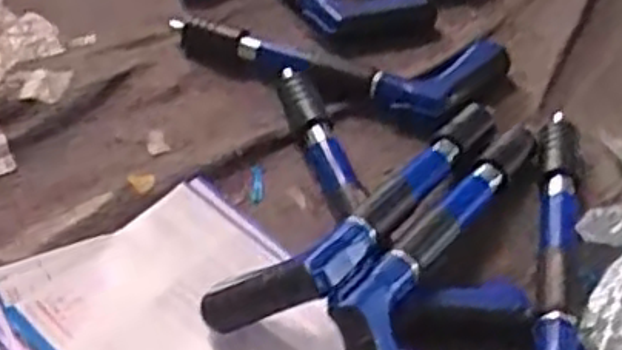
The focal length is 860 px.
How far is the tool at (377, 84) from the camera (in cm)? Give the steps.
Edge pixels: (182, 45), (508, 69)
Actual size across the line of sight ≈ 31.5 cm
Apparent size = √((508 - 182)² + (69 - 45)²) = 327 px
Distance from the camera = focal length × actual size / apparent size = 860 × 31.5 / 327 = 82.8 cm
